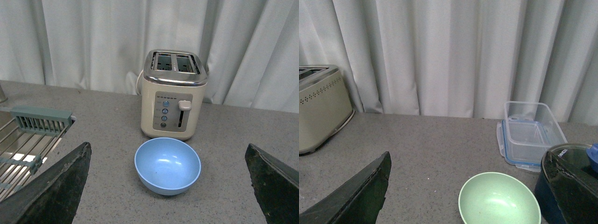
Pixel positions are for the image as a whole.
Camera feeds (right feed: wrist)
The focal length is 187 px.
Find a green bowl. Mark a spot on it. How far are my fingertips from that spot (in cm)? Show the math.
Where the fingertips would meet: at (463, 156), depth ≈ 10.0 cm
Green bowl: at (500, 202), depth ≈ 35.9 cm
Ahead = object depth - fingertip depth = 35.9 - 10.0 = 25.9 cm
Right of the fingertips ≈ 9.2 cm
Down from the fingertips ≈ 14.7 cm
Distance = sqrt(ahead^2 + right^2 + down^2) = sqrt(25.9^2 + 9.2^2 + 14.7^2) = 31.2 cm
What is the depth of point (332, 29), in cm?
53.0
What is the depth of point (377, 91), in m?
0.63
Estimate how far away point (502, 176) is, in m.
0.36
